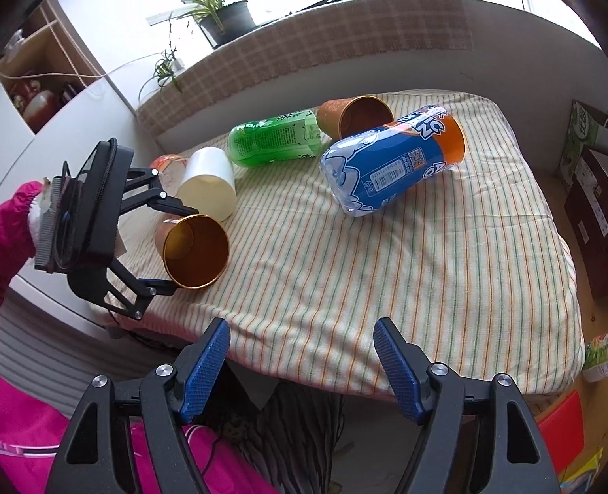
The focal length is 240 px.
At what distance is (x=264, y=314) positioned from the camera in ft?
0.645

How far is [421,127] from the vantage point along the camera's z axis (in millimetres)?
167

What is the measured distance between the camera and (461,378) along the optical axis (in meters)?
0.062

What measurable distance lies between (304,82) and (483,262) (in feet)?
1.642

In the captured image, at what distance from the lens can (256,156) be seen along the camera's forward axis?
0.998 feet

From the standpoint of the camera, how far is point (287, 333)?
6.89 inches

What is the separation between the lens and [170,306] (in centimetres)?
24.2

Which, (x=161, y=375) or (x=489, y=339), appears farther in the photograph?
(x=489, y=339)

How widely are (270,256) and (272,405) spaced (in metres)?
0.257

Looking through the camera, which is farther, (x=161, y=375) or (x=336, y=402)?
(x=336, y=402)

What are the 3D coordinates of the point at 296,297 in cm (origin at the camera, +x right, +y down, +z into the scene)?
(-0.6, 4.1, 19.5)

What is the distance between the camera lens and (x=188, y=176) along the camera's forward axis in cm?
24.9

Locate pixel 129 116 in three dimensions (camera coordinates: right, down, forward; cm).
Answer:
(-57.7, -44.4, 57.0)

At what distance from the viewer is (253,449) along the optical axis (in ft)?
0.870

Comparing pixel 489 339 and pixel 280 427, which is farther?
pixel 280 427

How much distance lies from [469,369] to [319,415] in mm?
259

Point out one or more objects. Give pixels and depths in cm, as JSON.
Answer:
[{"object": "white cup", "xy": [210, 184], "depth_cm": 25.5}, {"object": "blue label", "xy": [390, 164], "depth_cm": 16.8}, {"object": "green bottle", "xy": [275, 138], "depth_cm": 28.1}]

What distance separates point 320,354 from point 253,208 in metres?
0.190
